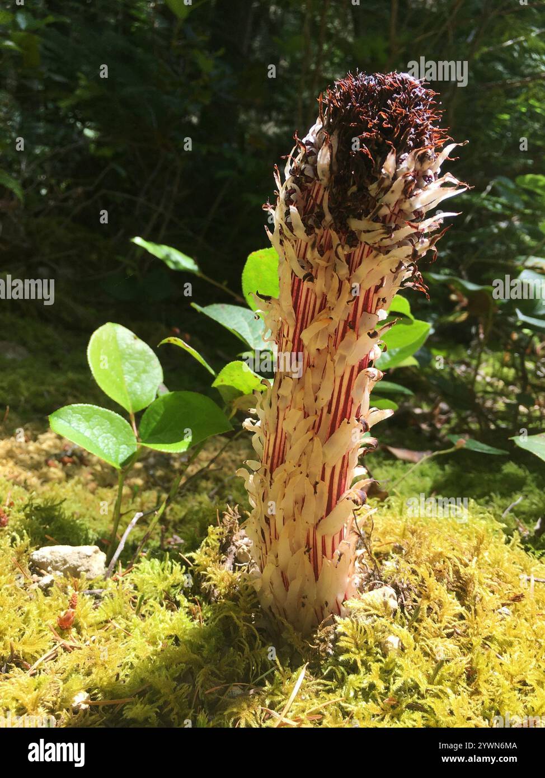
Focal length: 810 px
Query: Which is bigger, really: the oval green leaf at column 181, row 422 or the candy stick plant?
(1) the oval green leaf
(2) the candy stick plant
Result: 2
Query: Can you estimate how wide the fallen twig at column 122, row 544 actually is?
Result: 0.3 cm
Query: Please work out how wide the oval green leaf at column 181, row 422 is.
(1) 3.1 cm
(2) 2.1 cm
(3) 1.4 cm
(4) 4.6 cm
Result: 1
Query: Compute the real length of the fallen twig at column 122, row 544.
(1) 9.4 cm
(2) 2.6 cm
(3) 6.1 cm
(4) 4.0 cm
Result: 4
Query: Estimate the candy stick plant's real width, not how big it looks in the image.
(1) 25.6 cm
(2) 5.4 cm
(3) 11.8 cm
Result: 2
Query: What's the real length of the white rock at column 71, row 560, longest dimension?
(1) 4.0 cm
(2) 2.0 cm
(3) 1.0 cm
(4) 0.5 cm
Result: 1
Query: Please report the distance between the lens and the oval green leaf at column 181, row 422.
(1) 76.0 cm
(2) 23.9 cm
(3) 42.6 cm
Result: 3
